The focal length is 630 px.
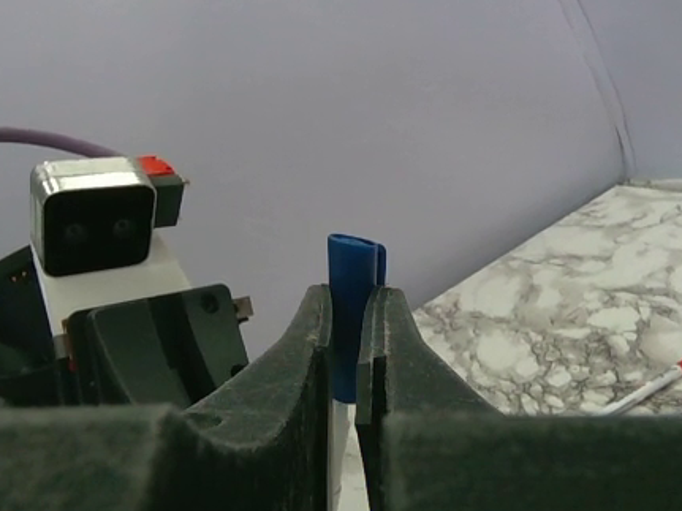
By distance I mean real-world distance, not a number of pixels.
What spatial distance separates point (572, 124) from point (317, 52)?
39.5 cm

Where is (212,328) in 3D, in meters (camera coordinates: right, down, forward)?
(-0.049, 0.028, 0.247)

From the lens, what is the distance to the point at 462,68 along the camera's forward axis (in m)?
0.825

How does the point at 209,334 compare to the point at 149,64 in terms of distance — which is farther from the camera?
the point at 149,64

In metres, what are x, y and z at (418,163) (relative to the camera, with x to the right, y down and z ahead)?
(0.105, -0.124, 0.835)

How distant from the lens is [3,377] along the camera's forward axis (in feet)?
0.975

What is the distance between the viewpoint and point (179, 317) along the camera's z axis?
246 millimetres

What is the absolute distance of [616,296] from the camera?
25.42 inches

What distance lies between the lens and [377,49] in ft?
2.584

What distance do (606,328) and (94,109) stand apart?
600 mm

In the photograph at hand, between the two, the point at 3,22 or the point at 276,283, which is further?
the point at 276,283

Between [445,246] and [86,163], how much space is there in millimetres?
671

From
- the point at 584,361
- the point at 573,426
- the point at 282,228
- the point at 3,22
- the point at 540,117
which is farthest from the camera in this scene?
the point at 540,117

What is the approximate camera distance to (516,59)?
0.845 meters

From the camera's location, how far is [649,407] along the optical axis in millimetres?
488

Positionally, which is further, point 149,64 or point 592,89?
point 592,89

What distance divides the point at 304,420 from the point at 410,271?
2.612ft

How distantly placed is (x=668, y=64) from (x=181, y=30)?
606mm

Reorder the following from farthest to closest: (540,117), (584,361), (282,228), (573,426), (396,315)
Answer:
(540,117)
(282,228)
(584,361)
(396,315)
(573,426)

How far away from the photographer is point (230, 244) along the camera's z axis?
2.581 ft

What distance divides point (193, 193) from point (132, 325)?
54.6cm

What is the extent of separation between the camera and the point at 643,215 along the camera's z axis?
2.551ft

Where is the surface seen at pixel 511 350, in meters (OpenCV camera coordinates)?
(0.180, 0.099, 0.650)
